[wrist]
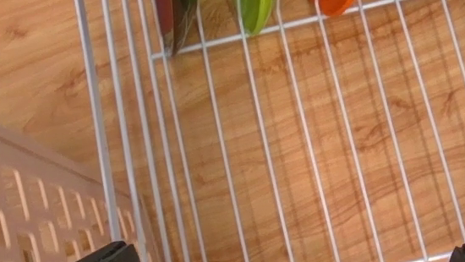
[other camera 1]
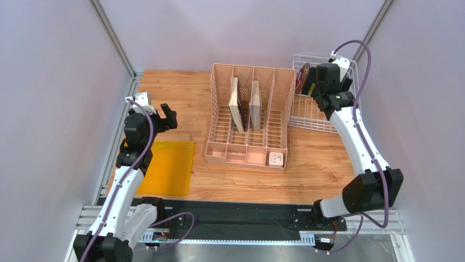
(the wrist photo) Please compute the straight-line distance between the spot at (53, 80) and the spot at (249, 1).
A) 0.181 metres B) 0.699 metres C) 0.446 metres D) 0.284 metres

A

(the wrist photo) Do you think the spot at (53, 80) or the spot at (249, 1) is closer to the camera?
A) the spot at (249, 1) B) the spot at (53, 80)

A

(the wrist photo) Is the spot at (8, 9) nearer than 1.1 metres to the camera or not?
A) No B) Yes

B

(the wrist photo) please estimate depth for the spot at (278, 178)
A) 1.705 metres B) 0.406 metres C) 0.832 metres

B

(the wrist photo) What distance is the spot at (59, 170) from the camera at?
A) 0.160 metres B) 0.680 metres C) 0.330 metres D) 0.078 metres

C

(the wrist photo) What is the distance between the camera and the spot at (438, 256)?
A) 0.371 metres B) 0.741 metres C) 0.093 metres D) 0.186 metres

A

